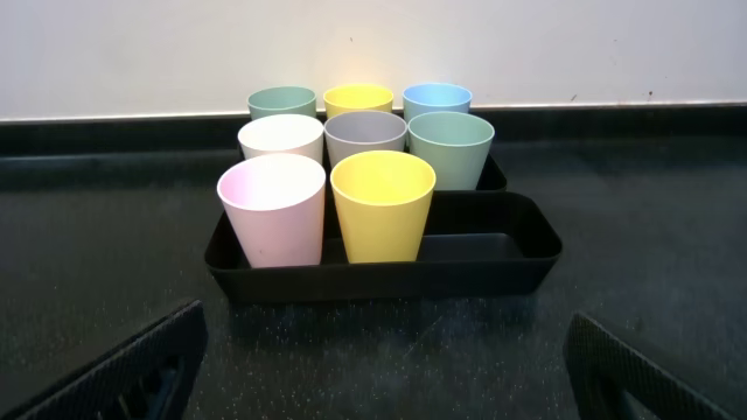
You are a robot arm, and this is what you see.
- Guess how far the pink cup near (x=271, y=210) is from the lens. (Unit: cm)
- 23.7 cm
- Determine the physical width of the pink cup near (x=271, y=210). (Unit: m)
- 0.064 m
